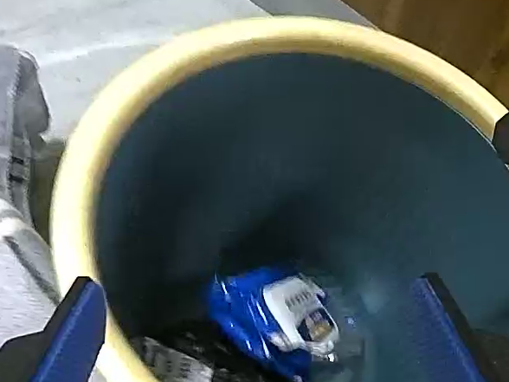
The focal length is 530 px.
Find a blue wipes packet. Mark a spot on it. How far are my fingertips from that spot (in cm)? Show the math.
Where the fingertips would meet: at (251, 292), depth ≈ 13.1 cm
Blue wipes packet: at (270, 310), depth ≈ 35.1 cm
Ahead = object depth - fingertip depth = 35.1 - 13.1 = 22.0 cm
Right of the fingertips ≈ 1.2 cm
Down from the fingertips ≈ 7.2 cm
Total distance = sqrt(ahead^2 + right^2 + down^2) = sqrt(22.0^2 + 1.2^2 + 7.2^2) = 23.2 cm
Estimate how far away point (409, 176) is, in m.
0.353
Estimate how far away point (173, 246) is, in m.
0.385
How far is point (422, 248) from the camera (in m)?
0.369
